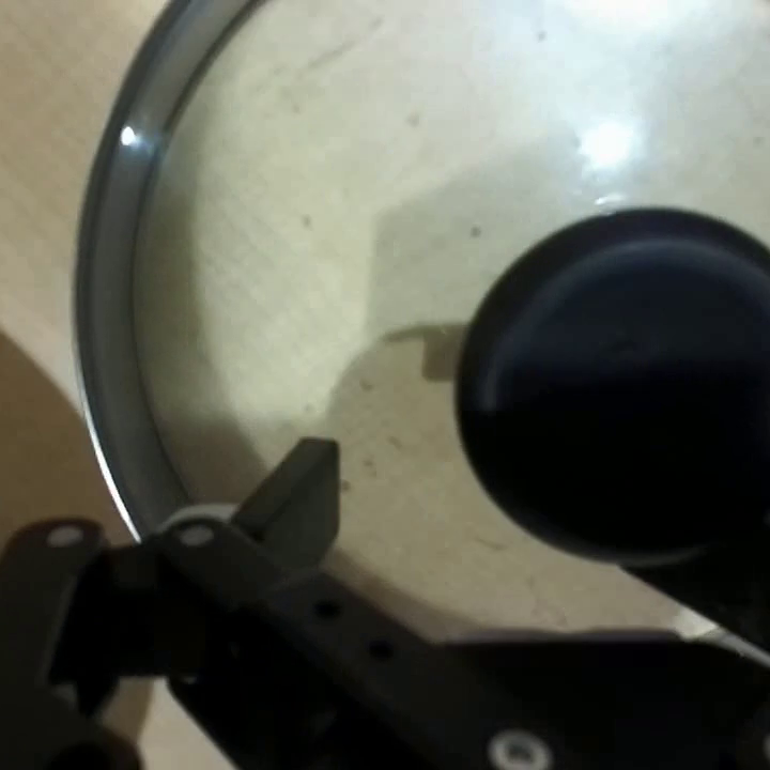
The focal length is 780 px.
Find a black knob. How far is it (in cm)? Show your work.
Pixel: (646, 359)
Edge pixels: (605, 558), (680, 212)
Span in the image = sqrt((680 - 605)**2 + (558 - 212)**2) = 354 px
Actual span ~ 5.6 cm
Distance from the camera = focal length * actual span / span in the image = 780 * 5.6 / 354 = 12.3 cm
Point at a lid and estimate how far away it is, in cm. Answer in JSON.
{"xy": [370, 153], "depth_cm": 19.3}
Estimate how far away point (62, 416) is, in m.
0.212
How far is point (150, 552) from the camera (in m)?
0.110
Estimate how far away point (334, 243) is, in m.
0.198
